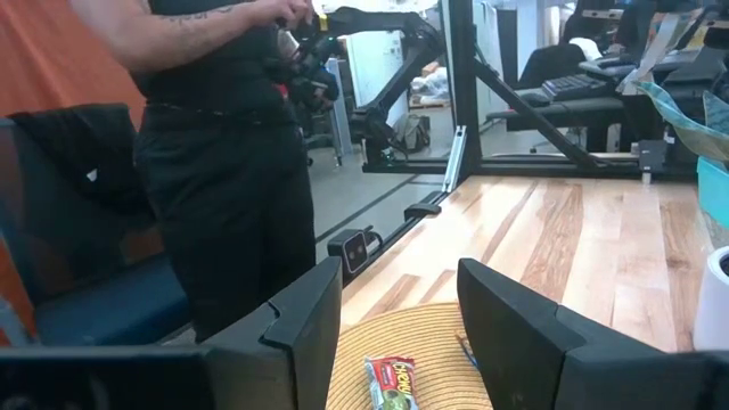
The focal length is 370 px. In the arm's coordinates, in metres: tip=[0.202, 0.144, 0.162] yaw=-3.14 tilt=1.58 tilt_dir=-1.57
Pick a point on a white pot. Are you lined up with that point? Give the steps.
White pot: at (710, 320)
Going straight down, the gripper lands: below the picture
Error right in the picture ≈ 0.228 m
Error up in the picture ≈ 0.129 m
Picture right, in the arm's axes = (cos(yaw), sin(yaw)) = (cos(-3.14), sin(-3.14)) = (-1.000, -0.002)
Picture up, in the arm's axes = (-sin(yaw), cos(yaw)) = (0.002, -1.000)
Move = error right × picture right + error up × picture up = 0.228 × (-1.000, -0.002) + 0.129 × (0.002, -1.000) = (-0.228, -0.129) m
New position = tip + move = (0.202, 0.144) + (-0.228, -0.129) = (-0.026, 0.015) m
Distance to move = √((-0.228)² + (-0.129)²) = 0.262 m
Lined up (within 0.02 m)? 0.262 ≥ 0.02, so no
